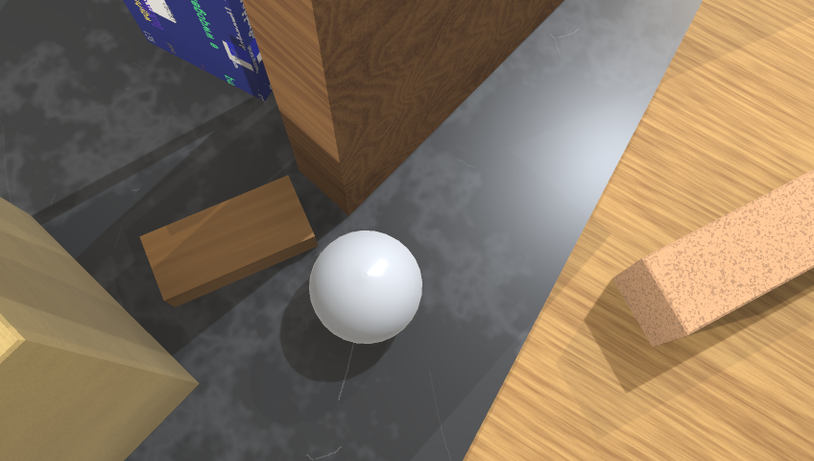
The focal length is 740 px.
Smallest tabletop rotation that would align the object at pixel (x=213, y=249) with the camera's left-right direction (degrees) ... 25 deg
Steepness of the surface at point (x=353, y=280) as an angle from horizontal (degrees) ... 10 deg
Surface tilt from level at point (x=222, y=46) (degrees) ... 90 deg
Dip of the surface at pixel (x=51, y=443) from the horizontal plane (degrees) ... 90 deg
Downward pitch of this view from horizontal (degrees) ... 75 deg
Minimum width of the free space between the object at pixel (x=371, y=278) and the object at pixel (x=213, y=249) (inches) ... 0.3 inches
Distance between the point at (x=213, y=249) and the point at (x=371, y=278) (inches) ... 2.8 inches
